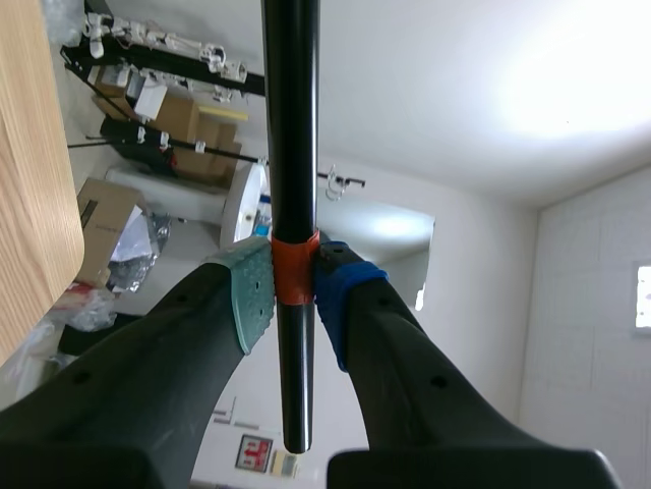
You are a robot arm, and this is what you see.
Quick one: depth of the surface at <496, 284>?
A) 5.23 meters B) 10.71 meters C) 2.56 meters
C
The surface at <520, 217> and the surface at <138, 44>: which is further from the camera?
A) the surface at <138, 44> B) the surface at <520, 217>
B
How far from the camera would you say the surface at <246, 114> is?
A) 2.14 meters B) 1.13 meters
A
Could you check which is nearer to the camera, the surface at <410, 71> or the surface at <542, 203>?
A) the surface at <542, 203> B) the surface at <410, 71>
B
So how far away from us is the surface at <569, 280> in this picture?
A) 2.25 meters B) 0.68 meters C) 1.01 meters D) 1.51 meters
A
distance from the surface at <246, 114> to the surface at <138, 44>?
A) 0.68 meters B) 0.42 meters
A
